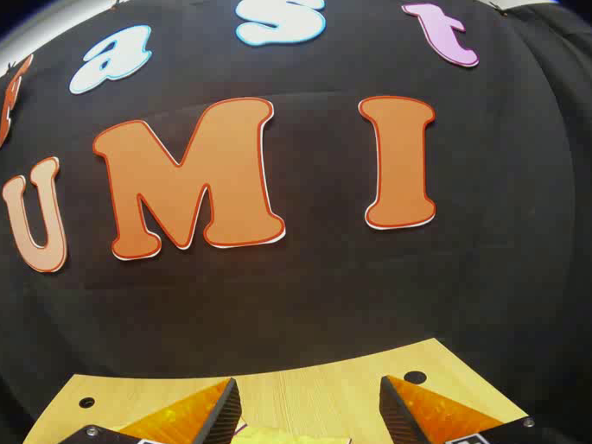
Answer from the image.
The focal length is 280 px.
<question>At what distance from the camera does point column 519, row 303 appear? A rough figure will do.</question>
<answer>approx. 0.60 meters</answer>
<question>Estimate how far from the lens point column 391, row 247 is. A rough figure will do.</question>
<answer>approx. 0.55 meters</answer>
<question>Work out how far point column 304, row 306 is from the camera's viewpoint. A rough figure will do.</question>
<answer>approx. 0.56 meters</answer>
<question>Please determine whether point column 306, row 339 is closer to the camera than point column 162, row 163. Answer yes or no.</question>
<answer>no</answer>
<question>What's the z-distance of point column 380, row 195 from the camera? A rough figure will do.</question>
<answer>approx. 0.52 meters</answer>
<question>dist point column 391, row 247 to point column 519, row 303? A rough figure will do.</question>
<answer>approx. 0.52 meters</answer>
